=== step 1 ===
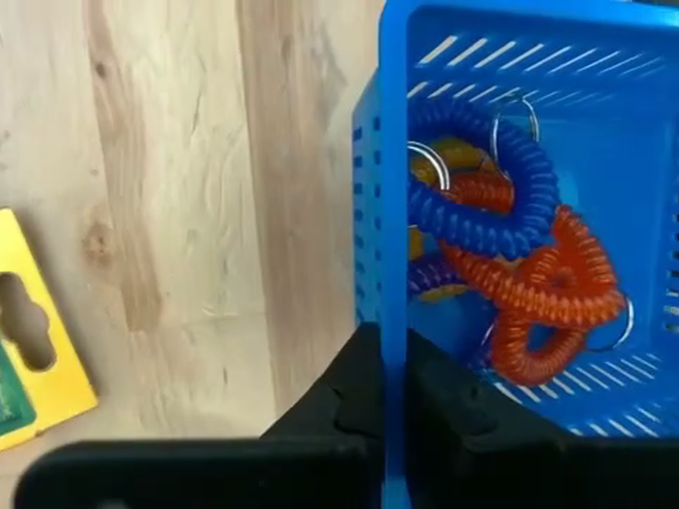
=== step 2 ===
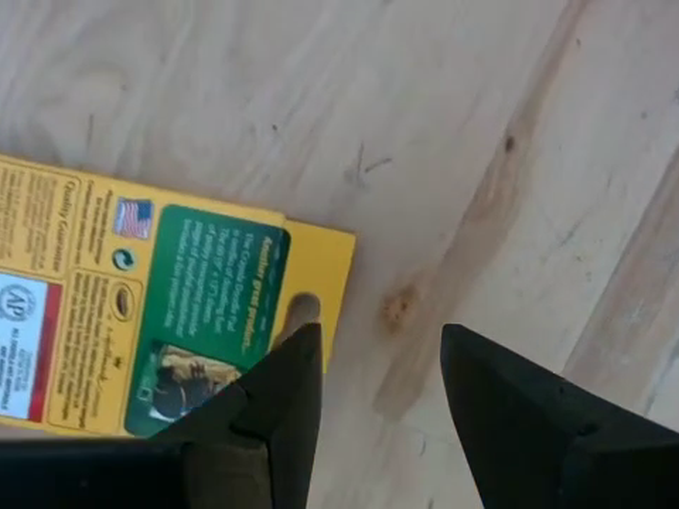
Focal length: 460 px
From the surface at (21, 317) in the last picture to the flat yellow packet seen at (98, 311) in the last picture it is 1.9 cm.
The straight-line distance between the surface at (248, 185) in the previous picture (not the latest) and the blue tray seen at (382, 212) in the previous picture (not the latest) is 9.3 cm.
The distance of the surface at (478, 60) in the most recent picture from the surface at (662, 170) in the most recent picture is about 6.4 cm.
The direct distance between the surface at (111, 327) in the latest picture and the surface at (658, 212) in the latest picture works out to 15.9 cm.
